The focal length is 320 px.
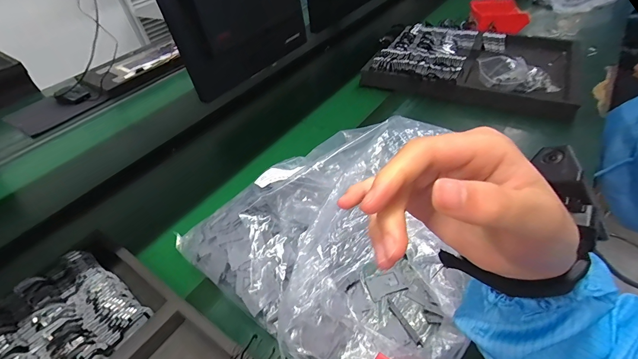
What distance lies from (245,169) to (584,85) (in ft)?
2.848

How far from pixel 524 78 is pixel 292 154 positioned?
49.6 cm

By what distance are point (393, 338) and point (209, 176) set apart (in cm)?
66.5

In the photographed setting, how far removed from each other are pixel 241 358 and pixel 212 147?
619 millimetres

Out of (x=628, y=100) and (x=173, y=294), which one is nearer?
(x=173, y=294)

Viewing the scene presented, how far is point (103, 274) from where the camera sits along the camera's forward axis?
1.386 feet

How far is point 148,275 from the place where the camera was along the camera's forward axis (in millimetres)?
413

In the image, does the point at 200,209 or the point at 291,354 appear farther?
the point at 200,209

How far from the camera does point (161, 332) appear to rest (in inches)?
14.20

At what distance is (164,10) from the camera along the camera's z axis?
1.950 ft

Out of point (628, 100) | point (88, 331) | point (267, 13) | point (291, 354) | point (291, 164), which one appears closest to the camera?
point (291, 354)

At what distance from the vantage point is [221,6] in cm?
65.1

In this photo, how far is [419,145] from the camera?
14.1 cm

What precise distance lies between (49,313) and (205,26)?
53.3 centimetres

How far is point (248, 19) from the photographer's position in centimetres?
71.7

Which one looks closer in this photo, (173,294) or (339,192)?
(339,192)

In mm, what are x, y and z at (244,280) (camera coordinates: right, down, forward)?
(-91, 122, 390)

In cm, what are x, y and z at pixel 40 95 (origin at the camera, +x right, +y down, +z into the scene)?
(-94.4, -28.5, 109.3)

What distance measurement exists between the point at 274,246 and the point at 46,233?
739 millimetres

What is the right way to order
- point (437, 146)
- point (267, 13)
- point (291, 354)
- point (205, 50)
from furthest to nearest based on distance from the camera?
point (267, 13) → point (205, 50) → point (291, 354) → point (437, 146)

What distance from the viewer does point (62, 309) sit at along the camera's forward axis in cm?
38.9

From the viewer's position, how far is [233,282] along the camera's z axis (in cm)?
40.0

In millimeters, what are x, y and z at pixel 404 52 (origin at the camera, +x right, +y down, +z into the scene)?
(202, -298, 760)
